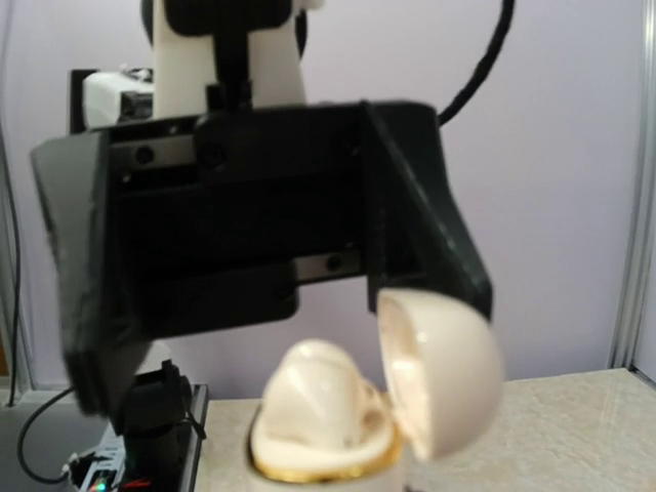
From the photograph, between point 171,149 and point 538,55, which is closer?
point 171,149

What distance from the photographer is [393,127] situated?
13.8 centimetres

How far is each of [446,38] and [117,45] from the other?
0.47m

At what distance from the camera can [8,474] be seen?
0.55m

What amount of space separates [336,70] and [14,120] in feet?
1.53

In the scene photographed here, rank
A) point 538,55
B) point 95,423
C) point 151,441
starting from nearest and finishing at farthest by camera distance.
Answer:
point 151,441
point 95,423
point 538,55

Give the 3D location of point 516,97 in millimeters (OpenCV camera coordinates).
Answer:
(293, -225, 750)

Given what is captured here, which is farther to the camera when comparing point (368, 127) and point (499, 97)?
point (499, 97)

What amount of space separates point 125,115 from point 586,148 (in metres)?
0.73

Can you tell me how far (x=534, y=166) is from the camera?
0.78 meters

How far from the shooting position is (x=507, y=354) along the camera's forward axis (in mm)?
857

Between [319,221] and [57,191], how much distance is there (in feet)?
0.27

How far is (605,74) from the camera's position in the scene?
2.488 ft

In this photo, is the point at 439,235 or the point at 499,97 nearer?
the point at 439,235

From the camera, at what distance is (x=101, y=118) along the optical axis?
42.4cm

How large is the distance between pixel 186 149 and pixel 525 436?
657mm

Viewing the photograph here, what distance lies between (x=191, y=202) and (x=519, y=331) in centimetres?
80.3

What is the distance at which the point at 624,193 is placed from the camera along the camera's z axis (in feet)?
2.67

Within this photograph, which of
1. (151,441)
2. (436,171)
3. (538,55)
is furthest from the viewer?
(538,55)

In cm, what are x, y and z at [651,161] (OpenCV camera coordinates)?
(55.0, -14.3, 78.4)

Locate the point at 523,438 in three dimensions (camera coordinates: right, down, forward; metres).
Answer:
(0.269, 0.257, 0.653)

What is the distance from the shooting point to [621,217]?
823 millimetres

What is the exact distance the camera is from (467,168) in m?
0.77
